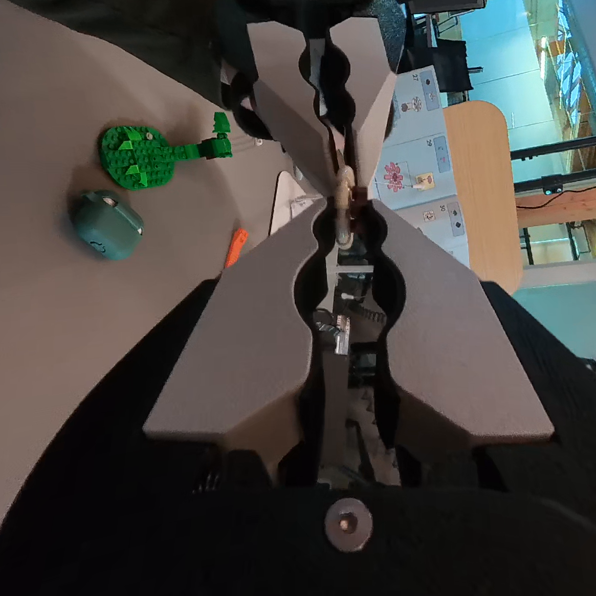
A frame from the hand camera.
What is the depth value of the teal case at (108, 226) (centimetres)?
about 37.9 cm
Could you estimate how far the green lego build at (142, 157) is from the camera (centimetres)?
about 42.9 cm
If you measured straight from the point at (565, 488) to the green lego build at (142, 157) with a ruler, what would you get (centimetres)?
about 45.3 cm
Give me the depth of the point at (176, 241). Report lengths in centimetres.
about 48.3 cm
Has the point at (127, 43) got more than 20 cm of space between it and the camera? (Y/N)
Y
